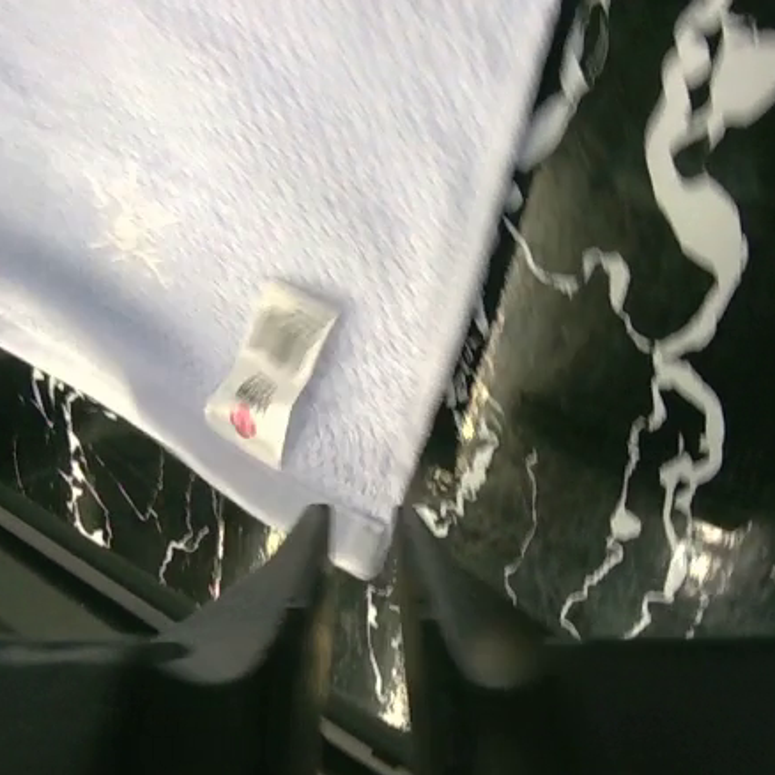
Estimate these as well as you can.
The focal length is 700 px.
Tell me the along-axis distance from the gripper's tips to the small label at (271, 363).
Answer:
Roughly 6.7 centimeters
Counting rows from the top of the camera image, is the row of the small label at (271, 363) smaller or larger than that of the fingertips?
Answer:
Smaller
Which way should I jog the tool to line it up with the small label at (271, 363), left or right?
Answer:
Left
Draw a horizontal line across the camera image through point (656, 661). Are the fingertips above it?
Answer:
Yes
